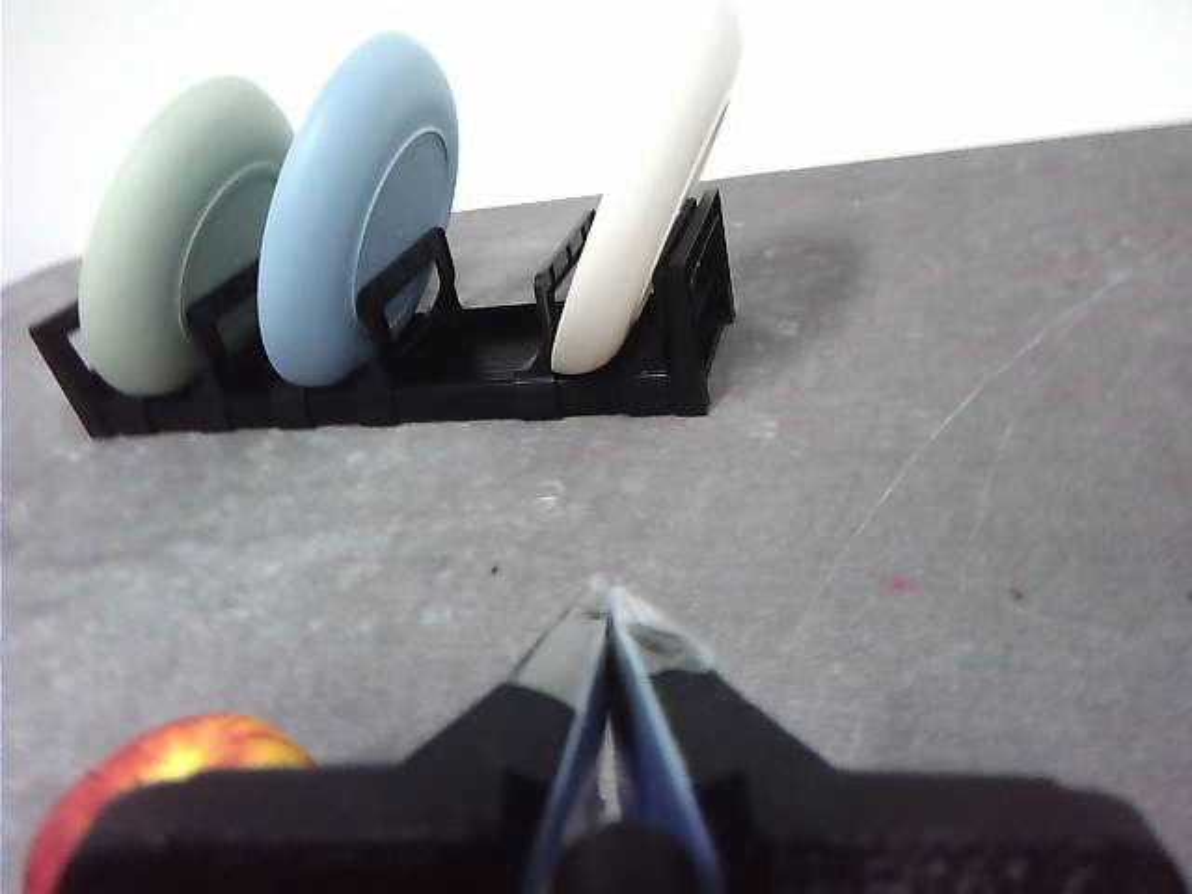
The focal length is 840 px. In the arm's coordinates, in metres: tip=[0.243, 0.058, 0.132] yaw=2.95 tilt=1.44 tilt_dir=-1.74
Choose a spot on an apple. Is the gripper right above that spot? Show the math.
Apple: at (135, 760)
Where the gripper would land: below the image
Gap right in the image: about -0.134 m
Gap up in the image: about 0.044 m
Image right, in the arm's axes = (cos(yaw), sin(yaw)) = (cos(2.95), sin(2.95)) = (-0.982, 0.190)
Image up, in the arm's axes = (-sin(yaw), cos(yaw)) = (-0.190, -0.982)
Move = gap right * image right + gap up * image up = -0.134 * (-0.982, 0.190) + 0.044 * (-0.190, -0.982) = (0.123, -0.069) m
Goal = tip + move = (0.243, 0.058) + (0.123, -0.069) = (0.366, -0.011) m
Length of the move = sqrt(0.123^2 + (-0.069)^2) = 0.141 m
Lined up (within 0.02 m)? 0.141 >= 0.02, so no
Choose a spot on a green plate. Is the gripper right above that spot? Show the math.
Green plate: at (177, 233)
Where the gripper would land: below the image
Gap right in the image: about -0.223 m
Gap up in the image: about 0.326 m
Image right, in the arm's axes = (cos(yaw), sin(yaw)) = (cos(2.95), sin(2.95)) = (-0.982, 0.190)
Image up, in the arm's axes = (-sin(yaw), cos(yaw)) = (-0.190, -0.982)
Move = gap right * image right + gap up * image up = -0.223 * (-0.982, 0.190) + 0.326 * (-0.190, -0.982) = (0.157, -0.363) m
Goal = tip + move = (0.243, 0.058) + (0.157, -0.363) = (0.400, -0.305) m
Length of the move = sqrt(0.157^2 + (-0.363)^2) = 0.395 m
Lined up (within 0.02 m)? 0.395 >= 0.02, so no
